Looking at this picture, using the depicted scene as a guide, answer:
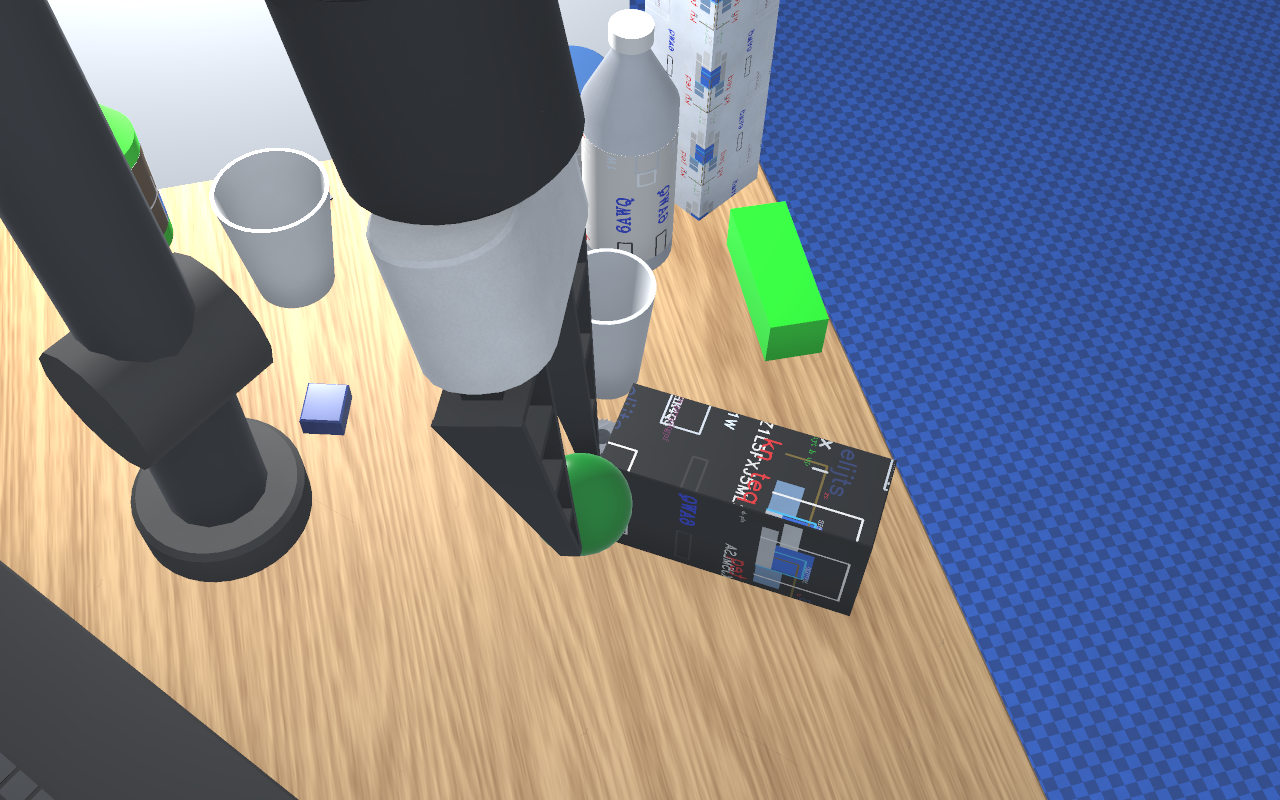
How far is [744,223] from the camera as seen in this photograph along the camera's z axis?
98.8 cm

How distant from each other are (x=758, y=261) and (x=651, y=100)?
153 millimetres

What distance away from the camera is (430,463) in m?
0.91

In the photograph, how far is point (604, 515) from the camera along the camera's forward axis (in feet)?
1.61

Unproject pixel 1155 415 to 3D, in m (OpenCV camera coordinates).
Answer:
(0.825, 0.025, 2.100)

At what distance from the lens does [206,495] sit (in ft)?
2.64

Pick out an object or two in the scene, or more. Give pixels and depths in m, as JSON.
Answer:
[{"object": "block", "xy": [325, 409], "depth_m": 0.909}, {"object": "bottle", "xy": [630, 144], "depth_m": 0.896}]

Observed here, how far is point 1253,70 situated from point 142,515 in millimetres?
2431

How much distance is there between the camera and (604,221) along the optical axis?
965 mm

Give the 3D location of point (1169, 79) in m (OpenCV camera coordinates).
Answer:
(1.035, -0.627, 2.566)

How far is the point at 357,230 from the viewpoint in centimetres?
102.9

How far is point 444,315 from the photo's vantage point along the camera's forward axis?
36.1 cm

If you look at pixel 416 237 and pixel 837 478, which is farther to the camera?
pixel 837 478

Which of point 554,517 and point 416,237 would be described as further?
point 554,517

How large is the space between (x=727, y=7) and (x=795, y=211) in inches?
58.20

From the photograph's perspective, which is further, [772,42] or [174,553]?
[772,42]

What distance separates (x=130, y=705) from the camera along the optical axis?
0.79 meters

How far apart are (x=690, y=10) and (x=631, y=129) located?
0.303ft
